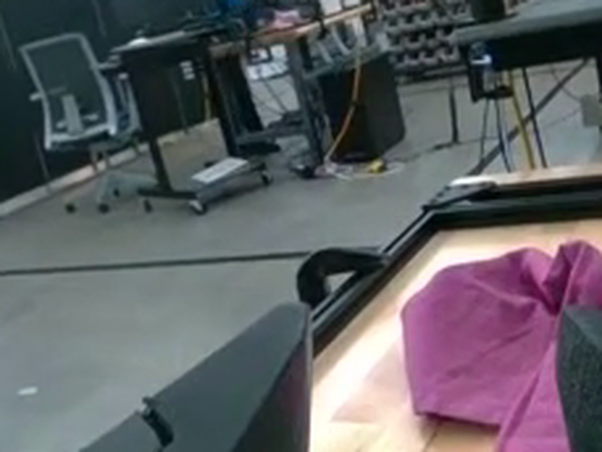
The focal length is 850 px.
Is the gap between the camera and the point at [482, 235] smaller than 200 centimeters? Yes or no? Yes
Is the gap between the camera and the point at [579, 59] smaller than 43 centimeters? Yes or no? No
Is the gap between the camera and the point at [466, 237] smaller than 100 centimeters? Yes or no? Yes
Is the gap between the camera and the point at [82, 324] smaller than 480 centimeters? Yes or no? Yes
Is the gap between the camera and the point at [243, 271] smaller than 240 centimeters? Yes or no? No
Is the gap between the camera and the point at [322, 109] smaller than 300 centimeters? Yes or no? No
